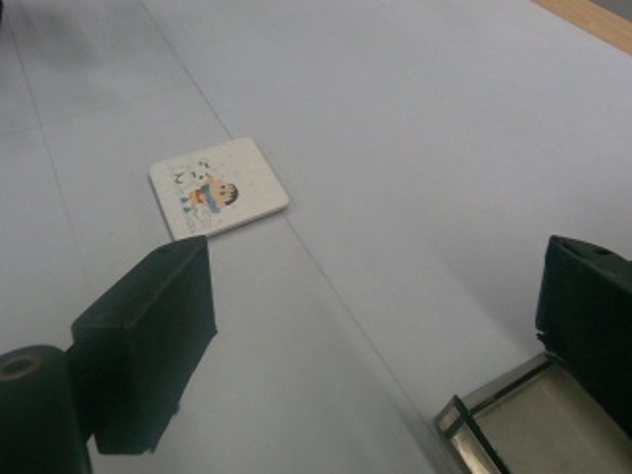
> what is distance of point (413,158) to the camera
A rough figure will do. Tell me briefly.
Point (413,158) is at a depth of 9 inches.
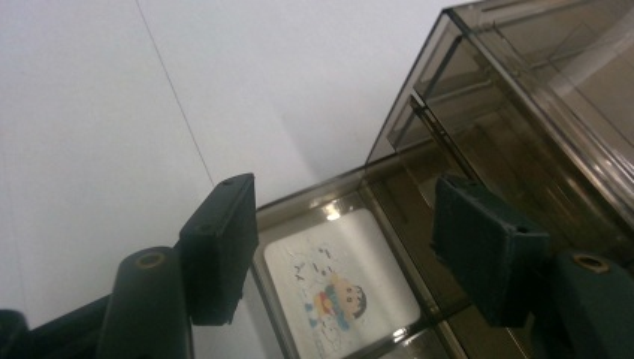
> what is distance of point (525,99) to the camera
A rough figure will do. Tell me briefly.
Point (525,99) is at a depth of 3 inches.
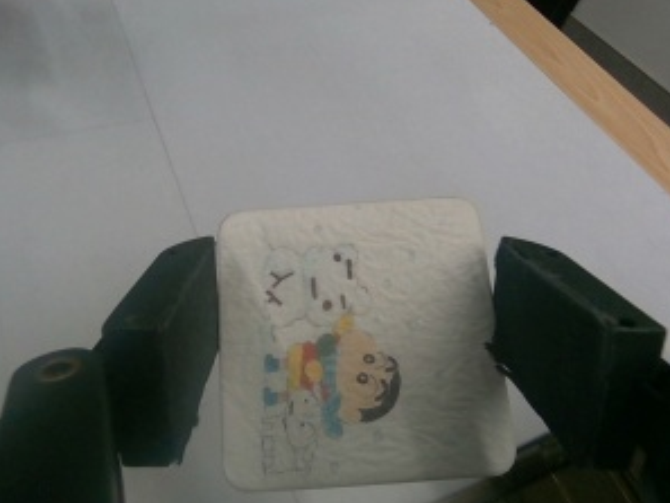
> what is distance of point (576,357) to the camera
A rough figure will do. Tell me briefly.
Point (576,357) is at a depth of 3 inches.
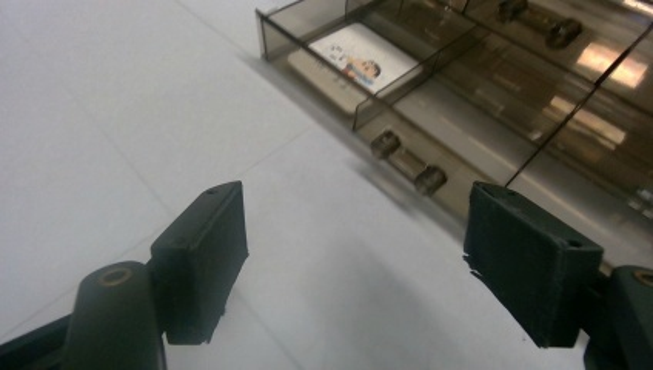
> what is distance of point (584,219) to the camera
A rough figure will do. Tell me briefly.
Point (584,219) is at a depth of 6 inches.
